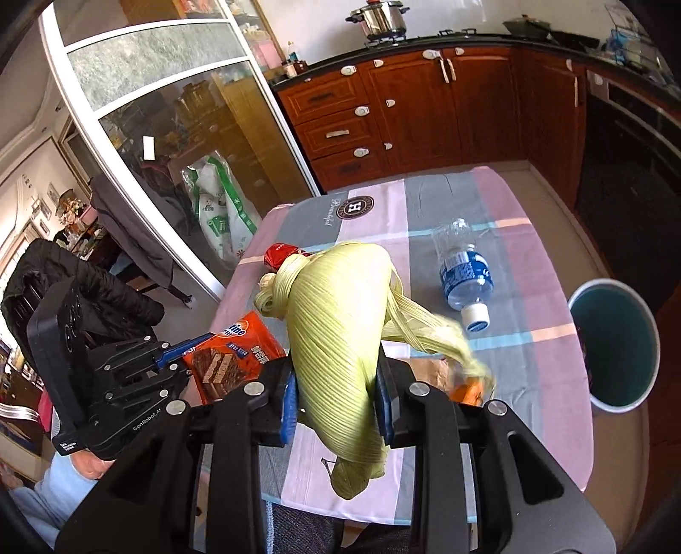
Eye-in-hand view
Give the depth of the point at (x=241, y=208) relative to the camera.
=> Approximately 40.4 inches
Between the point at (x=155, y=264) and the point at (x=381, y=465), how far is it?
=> Approximately 54.7 inches
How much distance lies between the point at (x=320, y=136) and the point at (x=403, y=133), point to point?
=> Approximately 16.9 inches
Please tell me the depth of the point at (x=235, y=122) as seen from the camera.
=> Approximately 33.5 inches
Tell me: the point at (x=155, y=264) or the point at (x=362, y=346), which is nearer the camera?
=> The point at (x=362, y=346)
